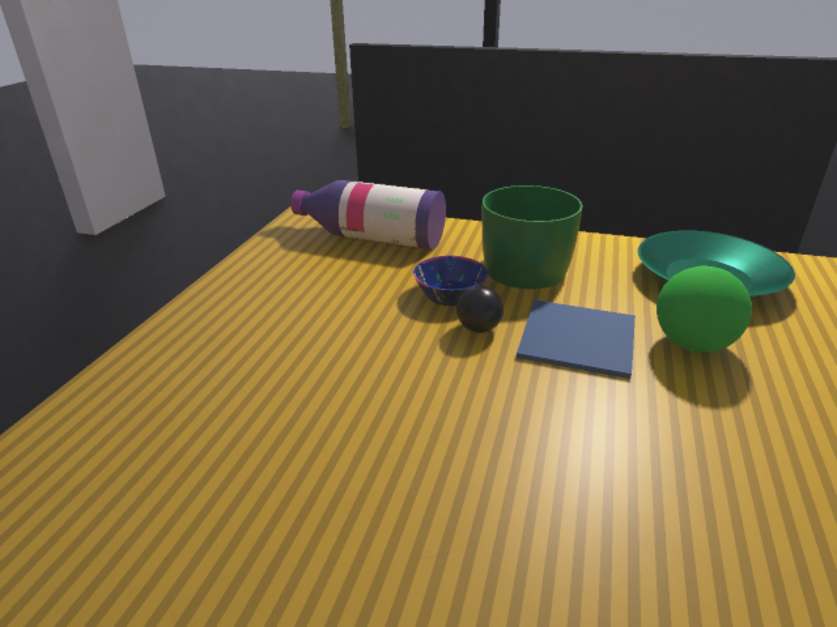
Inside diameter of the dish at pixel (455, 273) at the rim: 7.1 centimeters
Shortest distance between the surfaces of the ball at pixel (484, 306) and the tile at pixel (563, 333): 2.3 centimeters
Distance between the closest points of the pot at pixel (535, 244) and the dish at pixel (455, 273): 1.4 centimeters
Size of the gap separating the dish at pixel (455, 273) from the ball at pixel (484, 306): 1.2 centimeters
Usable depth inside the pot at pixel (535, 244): 7.5 centimeters
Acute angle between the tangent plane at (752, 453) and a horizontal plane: 0 deg
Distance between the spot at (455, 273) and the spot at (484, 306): 11.4 centimeters
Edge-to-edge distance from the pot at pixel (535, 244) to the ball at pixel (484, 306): 6.3 centimeters
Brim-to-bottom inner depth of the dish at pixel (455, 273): 2.3 centimeters
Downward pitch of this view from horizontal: 32 deg
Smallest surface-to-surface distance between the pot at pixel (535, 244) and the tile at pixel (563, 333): 2.9 centimeters
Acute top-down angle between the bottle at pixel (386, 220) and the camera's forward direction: 70 deg
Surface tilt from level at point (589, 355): 0 deg
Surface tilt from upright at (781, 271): 55 deg
